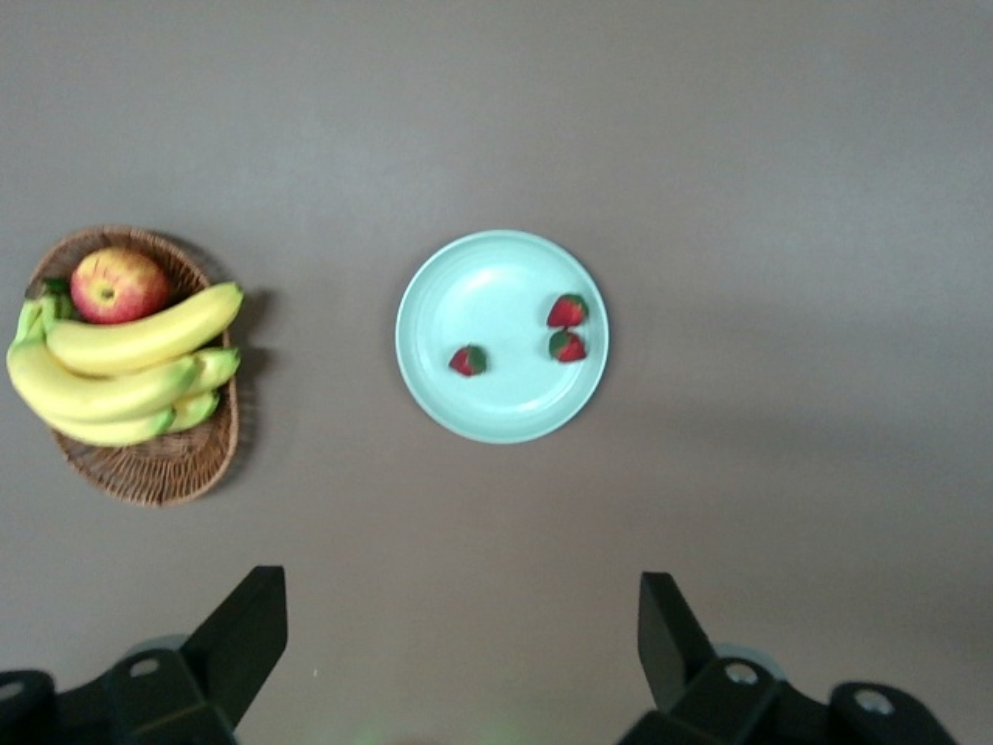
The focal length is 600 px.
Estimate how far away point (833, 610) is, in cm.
62.6
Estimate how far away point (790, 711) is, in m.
0.100
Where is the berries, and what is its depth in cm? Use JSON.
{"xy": [469, 362], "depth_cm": 55.6}
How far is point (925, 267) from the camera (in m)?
0.544
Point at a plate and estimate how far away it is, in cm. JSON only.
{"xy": [497, 404], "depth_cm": 59.1}
